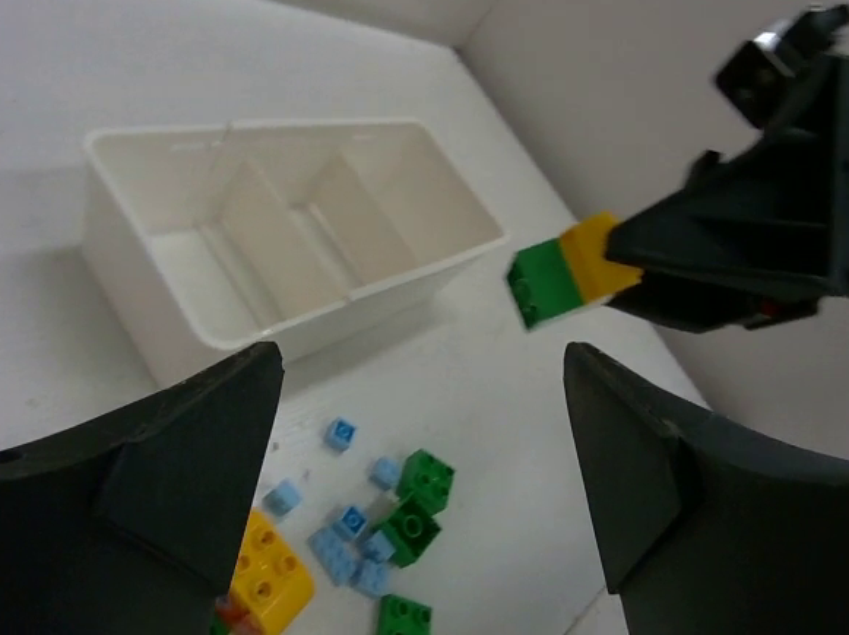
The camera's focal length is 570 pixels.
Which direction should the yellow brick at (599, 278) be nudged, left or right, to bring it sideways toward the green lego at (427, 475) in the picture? left
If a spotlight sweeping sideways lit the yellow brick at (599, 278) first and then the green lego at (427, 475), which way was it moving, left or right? left
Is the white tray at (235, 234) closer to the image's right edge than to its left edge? no
